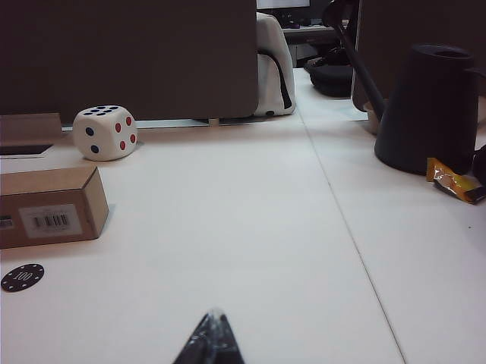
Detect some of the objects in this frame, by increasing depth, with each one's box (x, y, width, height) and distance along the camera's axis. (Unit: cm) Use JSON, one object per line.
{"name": "black poker chip", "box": [1, 263, 43, 29], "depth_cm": 35.0}
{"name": "brown cardboard box", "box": [0, 166, 109, 83], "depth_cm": 38.2}
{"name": "gold snack wrapper", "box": [426, 158, 60, 46], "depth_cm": 46.2}
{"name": "black gooseneck kettle", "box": [323, 0, 163, 174], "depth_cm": 49.2}
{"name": "white die", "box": [73, 105, 64, 56], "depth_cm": 59.1}
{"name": "computer monitor", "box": [352, 0, 134, 110], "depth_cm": 65.6}
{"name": "computer monitor", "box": [0, 0, 257, 124], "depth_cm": 70.5}
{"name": "white backpack", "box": [254, 13, 41, 103], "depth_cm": 79.4}
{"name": "black bag", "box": [305, 7, 53, 90], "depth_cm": 94.0}

